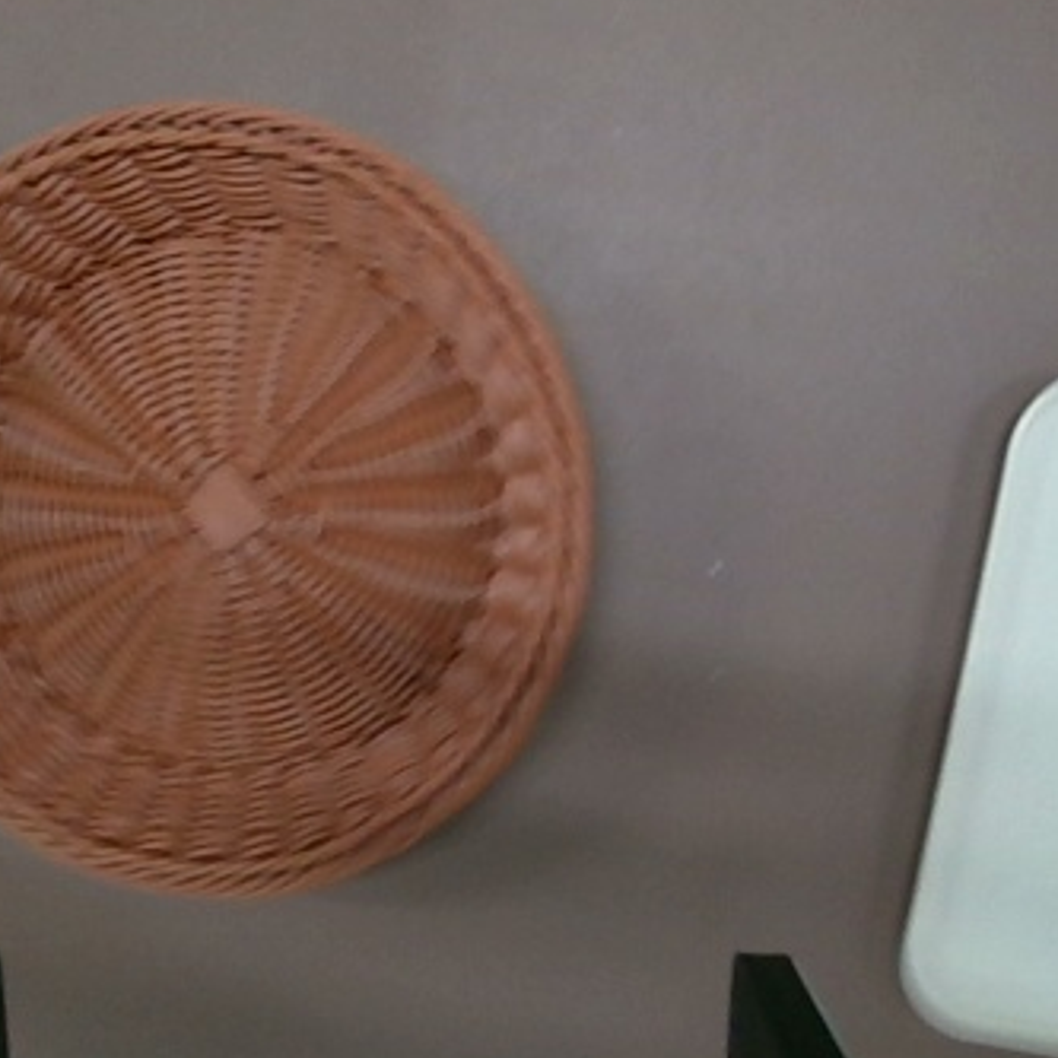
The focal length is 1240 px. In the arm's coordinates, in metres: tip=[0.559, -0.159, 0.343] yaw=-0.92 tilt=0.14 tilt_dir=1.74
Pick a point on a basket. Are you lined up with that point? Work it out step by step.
Basket: at (211, 446)
Going straight down, the gripper lands at: (528, 638)
Error right in the image ≈ -0.128 m
Error up in the image ≈ 0.071 m
Image right, in the arm's axes = (cos(yaw), sin(yaw)) = (cos(-0.92), sin(-0.92)) = (0.606, -0.796)
Image up, in the arm's axes = (-sin(yaw), cos(yaw)) = (0.796, 0.606)
Move = error right · image right + error up · image up = -0.128 · (0.606, -0.796) + 0.071 · (0.796, 0.606) = (-0.021, 0.145) m
Goal = tip + move = (0.559, -0.159) + (-0.021, 0.145) = (0.538, -0.014) m
Length of the move = √((-0.021)² + 0.145²) = 0.147 m
Lined up (within 0.02 m)? 0.147 ≥ 0.02, so no
